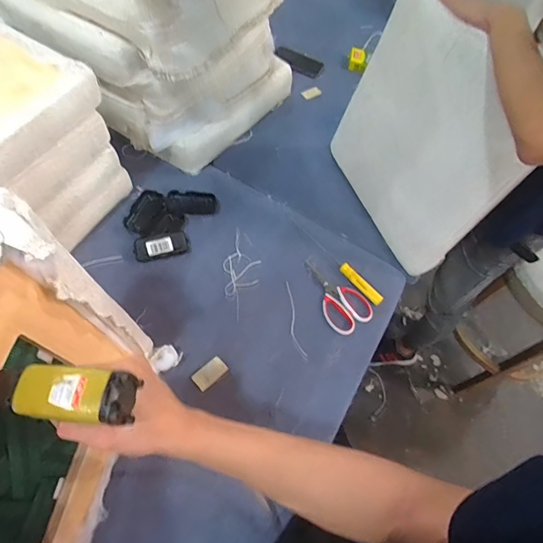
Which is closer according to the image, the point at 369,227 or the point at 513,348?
the point at 369,227

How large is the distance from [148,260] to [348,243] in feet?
1.482

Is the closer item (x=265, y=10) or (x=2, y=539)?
(x=2, y=539)

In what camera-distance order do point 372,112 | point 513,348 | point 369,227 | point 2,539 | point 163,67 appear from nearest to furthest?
point 2,539 < point 163,67 < point 372,112 < point 369,227 < point 513,348

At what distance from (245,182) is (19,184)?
0.517 meters

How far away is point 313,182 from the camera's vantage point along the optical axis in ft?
3.370

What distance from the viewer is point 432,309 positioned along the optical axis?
1.226 metres

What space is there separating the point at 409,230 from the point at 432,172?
0.452 feet

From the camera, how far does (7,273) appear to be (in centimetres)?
39.4

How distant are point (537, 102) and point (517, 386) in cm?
143.0

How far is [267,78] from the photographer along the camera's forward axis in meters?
1.062

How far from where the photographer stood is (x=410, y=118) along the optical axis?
0.778 m

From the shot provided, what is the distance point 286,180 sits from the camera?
3.384ft

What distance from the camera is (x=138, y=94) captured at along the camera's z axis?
33.47 inches

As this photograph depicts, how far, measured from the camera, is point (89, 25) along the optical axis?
74.7 centimetres

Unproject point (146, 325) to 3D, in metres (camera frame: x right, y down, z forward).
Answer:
(-0.244, 0.106, 0.799)

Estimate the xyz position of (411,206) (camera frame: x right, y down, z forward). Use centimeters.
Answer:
(30.3, -14.2, 84.5)

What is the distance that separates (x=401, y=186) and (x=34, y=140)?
68.9 centimetres

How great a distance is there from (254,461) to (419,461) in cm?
129.8

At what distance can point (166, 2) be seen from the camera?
61.4cm

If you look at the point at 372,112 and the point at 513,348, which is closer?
the point at 372,112

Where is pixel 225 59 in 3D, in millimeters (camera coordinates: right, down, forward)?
(-110, -504, 930)

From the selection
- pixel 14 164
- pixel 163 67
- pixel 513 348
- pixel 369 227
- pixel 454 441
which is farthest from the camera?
pixel 513 348
